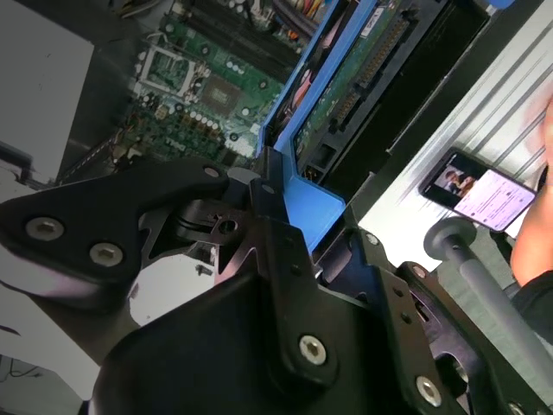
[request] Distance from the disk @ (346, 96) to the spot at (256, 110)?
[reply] Estimated: 308 millimeters.
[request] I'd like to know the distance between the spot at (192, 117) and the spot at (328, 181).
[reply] 323 millimeters or so.
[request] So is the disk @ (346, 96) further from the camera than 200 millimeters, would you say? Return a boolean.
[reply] False
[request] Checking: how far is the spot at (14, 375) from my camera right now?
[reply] 1828 millimeters.
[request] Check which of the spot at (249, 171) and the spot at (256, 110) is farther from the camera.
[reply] The spot at (256, 110) is farther.
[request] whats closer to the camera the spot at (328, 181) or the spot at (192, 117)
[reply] Should be the spot at (328, 181).
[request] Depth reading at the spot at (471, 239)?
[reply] 527 millimeters or so.
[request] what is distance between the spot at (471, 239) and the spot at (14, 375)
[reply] That's roughly 2319 millimeters.
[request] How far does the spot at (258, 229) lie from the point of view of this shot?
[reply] The camera is 94 millimeters from the spot at (258, 229).
